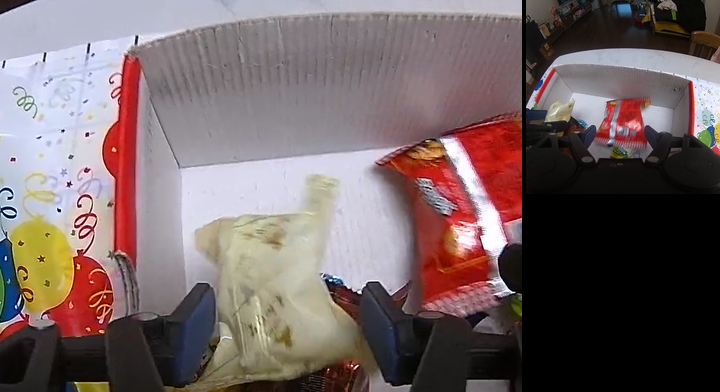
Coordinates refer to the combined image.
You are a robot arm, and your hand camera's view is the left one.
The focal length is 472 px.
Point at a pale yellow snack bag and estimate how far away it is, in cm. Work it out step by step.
Location: (269, 266)
Endpoints: (250, 214), (282, 380)
Apparent span = sqrt((282 - 250)**2 + (380 - 214)**2) = 169 px
Actual span ~ 5.6 cm
Distance from the camera = focal length * actual span / apparent span = 472 * 5.6 / 169 = 15.6 cm
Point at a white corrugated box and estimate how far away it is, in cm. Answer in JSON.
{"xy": [393, 65], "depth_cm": 21.4}
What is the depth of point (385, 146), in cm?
27.8
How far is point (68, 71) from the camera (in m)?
0.310
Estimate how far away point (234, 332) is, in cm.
14.1
